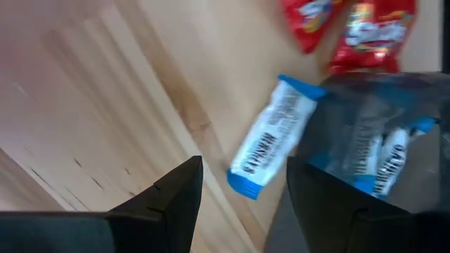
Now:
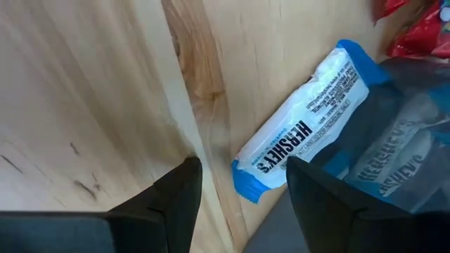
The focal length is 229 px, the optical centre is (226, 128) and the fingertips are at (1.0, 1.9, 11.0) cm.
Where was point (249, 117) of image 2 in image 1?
[232, 136]
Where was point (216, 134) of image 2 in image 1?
[212, 151]
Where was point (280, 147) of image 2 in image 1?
[257, 153]
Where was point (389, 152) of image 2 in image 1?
[366, 146]
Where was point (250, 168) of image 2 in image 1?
[240, 172]
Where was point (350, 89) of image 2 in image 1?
[298, 105]
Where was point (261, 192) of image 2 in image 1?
[257, 190]
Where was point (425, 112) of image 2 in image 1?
[378, 108]
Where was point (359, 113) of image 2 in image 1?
[315, 119]
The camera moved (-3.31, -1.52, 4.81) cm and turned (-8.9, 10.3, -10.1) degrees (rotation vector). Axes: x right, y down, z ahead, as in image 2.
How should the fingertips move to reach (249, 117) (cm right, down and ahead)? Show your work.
Match in image 1: (232, 136)
Lens distortion: small
Without the rotation = (232, 136) rotated by (8.9, -10.3, 10.1) degrees = (192, 98)
Shift in x = 192 − 249 = -57 px
Pixels from centre = 192 − 226 = -34 px
Depth = (focal length × move right − pixels from centre × move ahead) / shift = (229 × (-3.31) − (-34) × 4.81) / (-57) = (-757.99 − (-163.54)) / (-57) = -594.45 / (-57) = 10.4 cm
Right of the camera = (x − centre x) × depth / focal length = (249 − 226) × 10.4 / 229 = 1.0 cm
Down from the camera = (y − centre y) × depth / focal length = (117 − 128) × 10.4 / 229 = -0.5 cm
Offset = (right, down, depth) − fingertips = (1.0, -0.5, 10.4) − (1.0, 1.9, 11.0) = (0.0, -2.4, -0.6) cm
Would the fingertips close on that exact spot? no
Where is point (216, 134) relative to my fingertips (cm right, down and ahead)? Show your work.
Match in image 1: (212, 151)
Lens distortion: small
Without the rotation = (212, 151) rotated by (8.9, -10.3, 10.1) degrees = (169, 109)
Shift in x = 169 − 216 = -47 px
Pixels from centre = 169 − 226 = -57 px
Depth = (focal length × move right − pixels from centre × move ahead) / shift = (229 × (-3.31) − (-57) × 4.81) / (-47) = (-757.99 − (-274.17)) / (-47) = -483.82 / (-47) = 10.3 cm
Right of the camera = (x − centre x) × depth / focal length = (216 − 226) × 10.3 / 229 = -0.4 cm
Down from the camera = (y − centre y) × depth / focal length = (134 − 128) × 10.3 / 229 = 0.3 cm
Offset = (right, down, depth) − fingertips = (-0.4, 0.3, 10.3) − (1.0, 1.9, 11.0) = (-1.4, -1.6, -0.7) cm
Would the fingertips close on that exact spot? maybe
